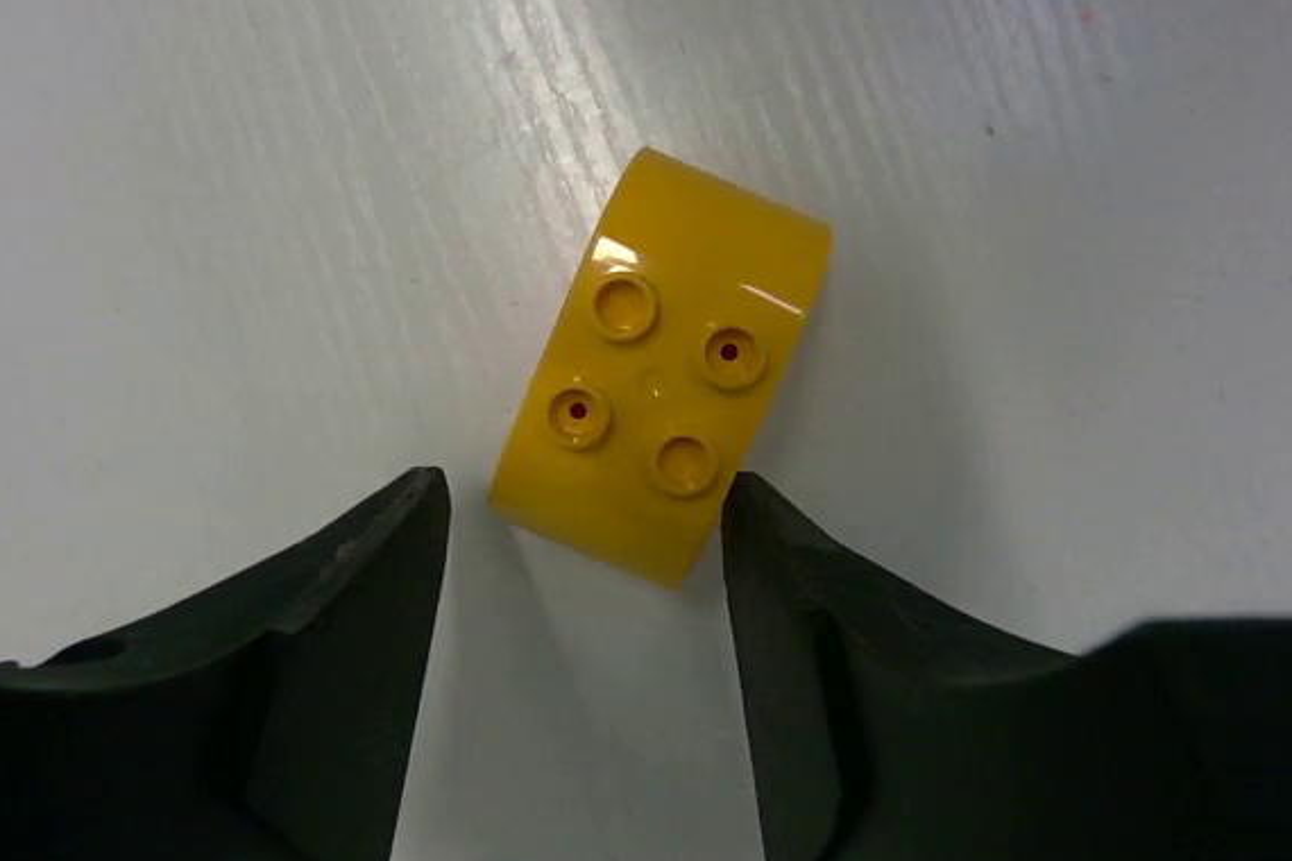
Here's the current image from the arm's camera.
Q1. How wide should I open the fingers to get around the yellow lego?
Options: 32mm | 16mm | 68mm | 7mm
A1. 32mm

Q2. From the image, estimate how long the yellow lego really is.
Options: 87mm | 39mm | 59mm | 130mm
A2. 59mm

